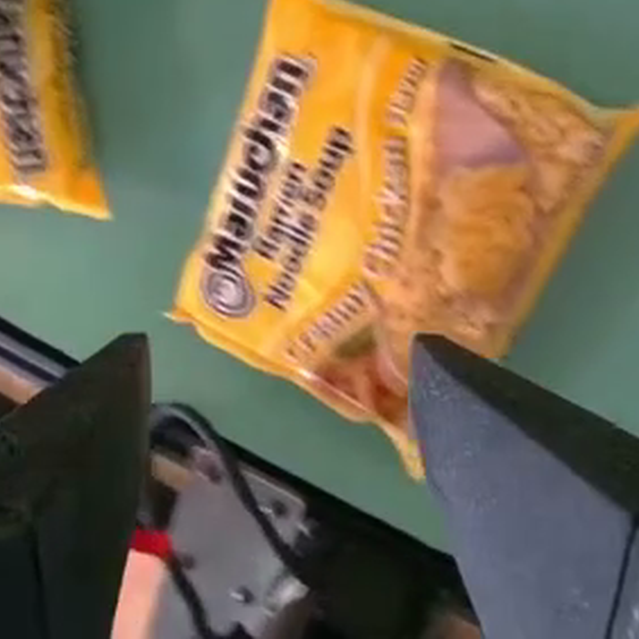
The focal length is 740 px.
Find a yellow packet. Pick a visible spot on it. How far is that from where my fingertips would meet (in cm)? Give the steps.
Where the fingertips would meet: at (282, 367), depth ≈ 11.0 cm
Yellow packet: at (399, 220), depth ≈ 23.2 cm
Forward = object depth - fingertip depth = 23.2 - 11.0 = 12.2 cm
Right of the fingertips ≈ 4.8 cm
Down from the fingertips ≈ -2.5 cm
Straight-line distance = sqrt(forward^2 + right^2 + down^2) = sqrt(12.2^2 + 4.8^2 + (-2.5)^2) = 13.3 cm
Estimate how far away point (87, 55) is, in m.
0.303
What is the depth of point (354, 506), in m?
0.313
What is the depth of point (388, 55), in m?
0.226
